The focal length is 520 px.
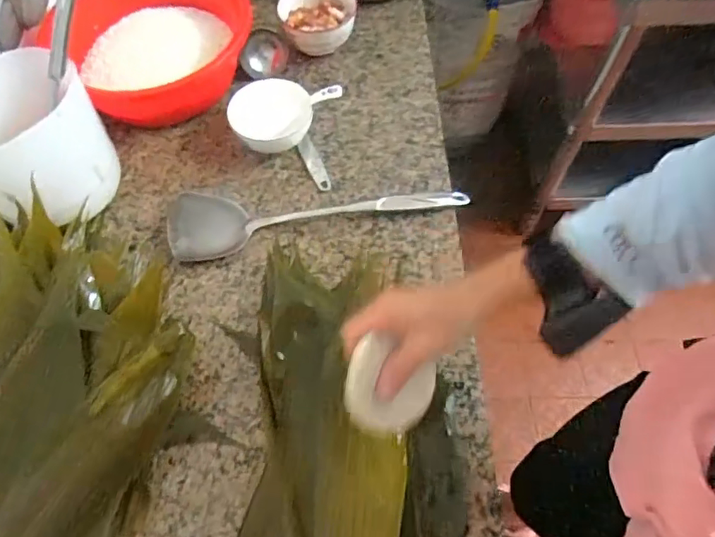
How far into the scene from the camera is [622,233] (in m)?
0.404

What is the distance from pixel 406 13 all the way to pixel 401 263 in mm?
456

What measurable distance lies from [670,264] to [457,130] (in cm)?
115.1

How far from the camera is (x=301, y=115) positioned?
2.138 feet

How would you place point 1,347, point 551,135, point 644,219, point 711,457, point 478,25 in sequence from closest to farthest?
point 711,457
point 644,219
point 1,347
point 478,25
point 551,135

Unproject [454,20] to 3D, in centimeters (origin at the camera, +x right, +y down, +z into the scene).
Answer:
(22.5, -59.0, 124.1)

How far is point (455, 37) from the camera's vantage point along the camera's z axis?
1.271 m

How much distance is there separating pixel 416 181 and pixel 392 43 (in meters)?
0.276

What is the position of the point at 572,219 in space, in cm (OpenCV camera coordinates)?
(16.6, -3.9, 42.5)

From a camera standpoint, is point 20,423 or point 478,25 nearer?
point 20,423

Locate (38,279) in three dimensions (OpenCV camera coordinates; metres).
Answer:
(-0.298, 0.010, 0.463)

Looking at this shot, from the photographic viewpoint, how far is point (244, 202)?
65.3cm

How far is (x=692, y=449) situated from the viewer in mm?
374

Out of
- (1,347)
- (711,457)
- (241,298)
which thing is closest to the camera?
(711,457)

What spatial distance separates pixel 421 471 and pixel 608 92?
2.949ft

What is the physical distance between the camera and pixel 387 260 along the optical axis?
0.622 m

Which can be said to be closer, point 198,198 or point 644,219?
point 644,219

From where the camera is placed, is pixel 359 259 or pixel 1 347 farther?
pixel 359 259

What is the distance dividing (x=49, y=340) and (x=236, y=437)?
20.3 cm

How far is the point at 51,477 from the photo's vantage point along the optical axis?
46.5 centimetres

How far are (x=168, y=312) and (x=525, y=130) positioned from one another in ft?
4.045

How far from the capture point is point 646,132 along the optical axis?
1.194 meters

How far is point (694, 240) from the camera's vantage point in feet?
1.303
